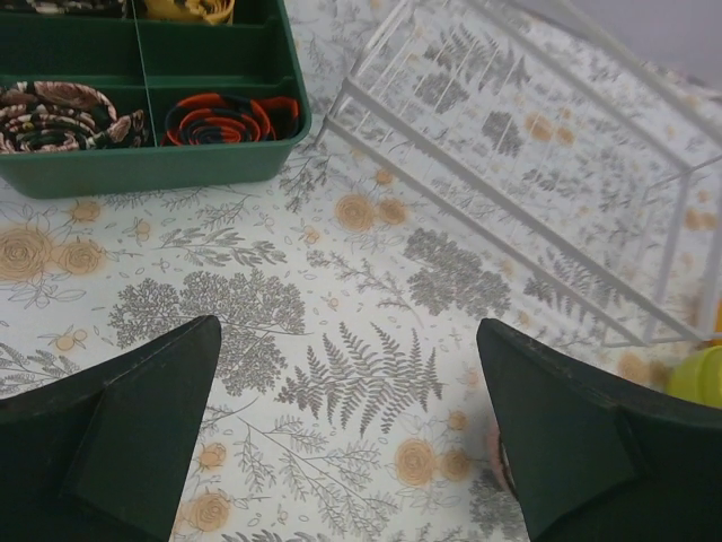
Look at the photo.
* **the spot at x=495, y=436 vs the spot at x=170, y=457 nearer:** spot at x=170, y=457
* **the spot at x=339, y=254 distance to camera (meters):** 0.420
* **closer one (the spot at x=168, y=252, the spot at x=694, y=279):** spot at x=168, y=252
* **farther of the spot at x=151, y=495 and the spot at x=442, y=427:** spot at x=442, y=427
